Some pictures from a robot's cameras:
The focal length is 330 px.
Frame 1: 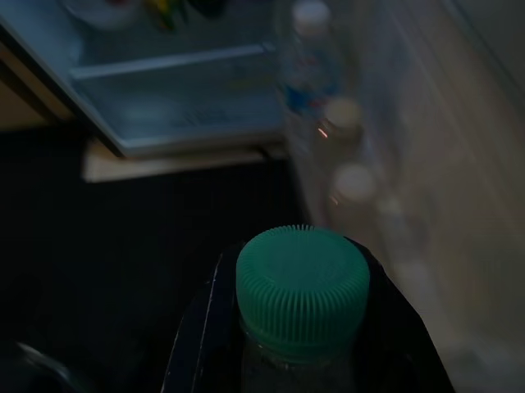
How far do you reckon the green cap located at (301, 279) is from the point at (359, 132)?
about 28.9 cm
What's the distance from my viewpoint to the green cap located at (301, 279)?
about 6.5 cm
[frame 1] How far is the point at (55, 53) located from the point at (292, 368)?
about 68.6 cm
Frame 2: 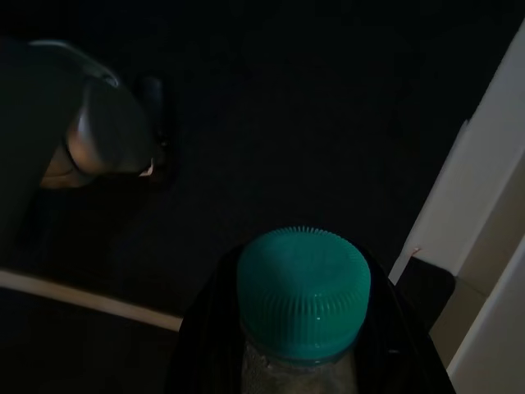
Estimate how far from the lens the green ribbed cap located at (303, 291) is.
about 6.5 cm
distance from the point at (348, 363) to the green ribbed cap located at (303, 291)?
about 2.0 cm
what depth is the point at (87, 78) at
about 22.8 cm
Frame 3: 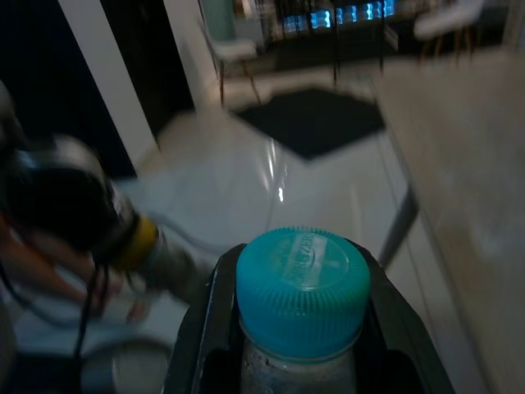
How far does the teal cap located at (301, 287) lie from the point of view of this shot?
about 6.3 cm
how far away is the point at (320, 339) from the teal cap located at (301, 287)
about 1.0 cm
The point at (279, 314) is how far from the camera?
about 6.1 cm
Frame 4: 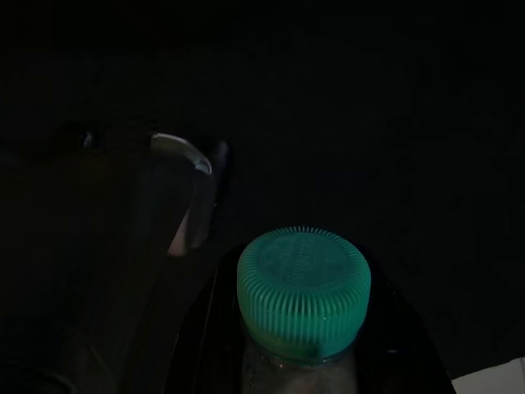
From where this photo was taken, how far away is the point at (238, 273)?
about 6.9 cm
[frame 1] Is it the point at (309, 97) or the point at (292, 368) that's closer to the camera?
the point at (292, 368)
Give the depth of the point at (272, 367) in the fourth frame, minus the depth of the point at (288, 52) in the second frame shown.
-51.3 cm
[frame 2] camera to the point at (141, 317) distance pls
about 64.7 cm
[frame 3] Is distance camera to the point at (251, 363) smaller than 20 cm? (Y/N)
Y
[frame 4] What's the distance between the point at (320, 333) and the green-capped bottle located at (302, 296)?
about 0.7 cm
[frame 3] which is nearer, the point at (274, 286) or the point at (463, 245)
the point at (274, 286)
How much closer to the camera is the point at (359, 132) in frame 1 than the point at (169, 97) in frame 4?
21.1 cm
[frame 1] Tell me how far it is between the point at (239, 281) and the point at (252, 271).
about 0.4 cm
